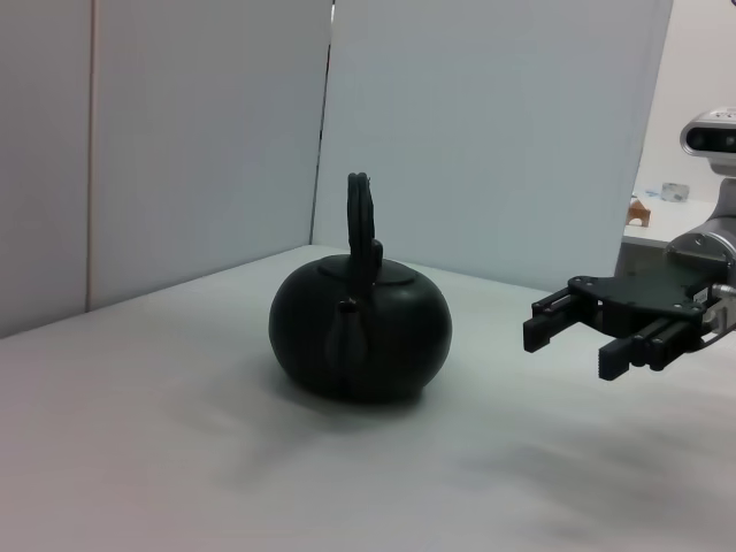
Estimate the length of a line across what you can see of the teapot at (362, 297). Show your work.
Real size ≈ 12.1 cm
Edge pixels: (306, 263), (448, 351)
Apparent size = sqrt((448 - 306)^2 + (351 - 263)^2) = 167 px
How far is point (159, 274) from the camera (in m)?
0.697
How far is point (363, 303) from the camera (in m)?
0.462
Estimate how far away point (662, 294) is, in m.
0.410
